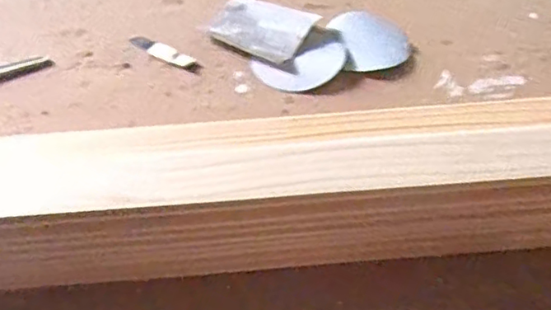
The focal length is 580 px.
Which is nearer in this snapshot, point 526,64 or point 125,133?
point 125,133

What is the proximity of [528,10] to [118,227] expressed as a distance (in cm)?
66.2

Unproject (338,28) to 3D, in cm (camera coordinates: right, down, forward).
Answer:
(8.5, -16.9, 77.7)

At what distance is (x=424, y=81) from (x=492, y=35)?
0.139 metres

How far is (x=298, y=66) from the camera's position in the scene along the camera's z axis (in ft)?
2.420

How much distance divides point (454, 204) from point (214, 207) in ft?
0.653

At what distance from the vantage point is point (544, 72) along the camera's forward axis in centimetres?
73.4

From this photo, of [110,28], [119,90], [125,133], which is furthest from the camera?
[110,28]

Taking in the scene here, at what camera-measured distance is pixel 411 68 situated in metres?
0.742

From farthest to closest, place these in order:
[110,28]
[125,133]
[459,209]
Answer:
1. [110,28]
2. [125,133]
3. [459,209]

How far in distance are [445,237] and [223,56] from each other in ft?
1.237

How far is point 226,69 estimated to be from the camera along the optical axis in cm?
73.7

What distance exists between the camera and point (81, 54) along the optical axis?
758 millimetres

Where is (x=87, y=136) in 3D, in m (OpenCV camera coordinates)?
(-0.207, -0.020, 0.637)

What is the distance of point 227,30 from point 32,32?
269 millimetres

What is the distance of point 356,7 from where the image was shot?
828 mm

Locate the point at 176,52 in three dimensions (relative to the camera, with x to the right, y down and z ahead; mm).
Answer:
(-129, -134, 754)

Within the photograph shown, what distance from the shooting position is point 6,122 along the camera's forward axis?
675 mm

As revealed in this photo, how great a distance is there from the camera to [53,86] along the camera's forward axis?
0.716m

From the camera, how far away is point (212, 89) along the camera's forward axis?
28.25 inches

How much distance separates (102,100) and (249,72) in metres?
0.184

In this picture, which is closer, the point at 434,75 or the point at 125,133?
the point at 125,133

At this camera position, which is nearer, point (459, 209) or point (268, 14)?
point (459, 209)
